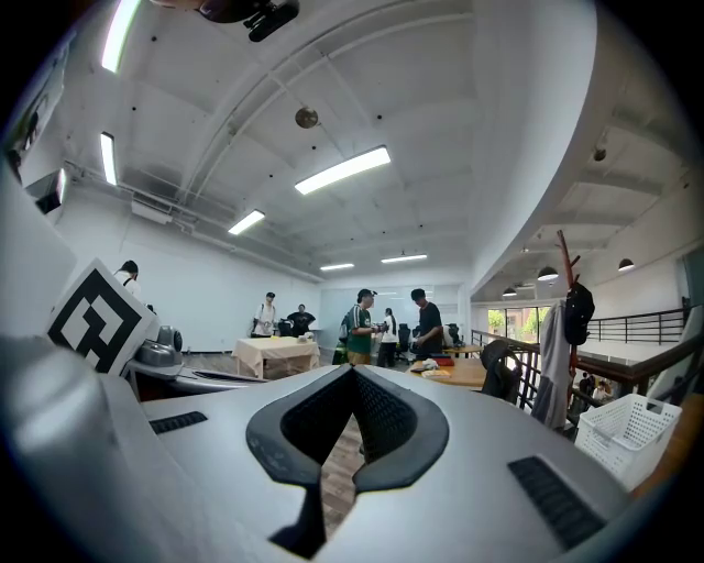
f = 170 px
Input: What's the spatial distance between point (334, 131) and point (378, 200), in feet?
Output: 6 ft.
Input: Point (378, 200) — depth, in feet?
Output: 11 ft.
Input: Please tell me the depth of point (334, 131) as seen from the camera. Measure in feet.
Output: 6 ft.
Input: camera to point (343, 143) distance pls
Measure in feet.
Output: 6 ft.
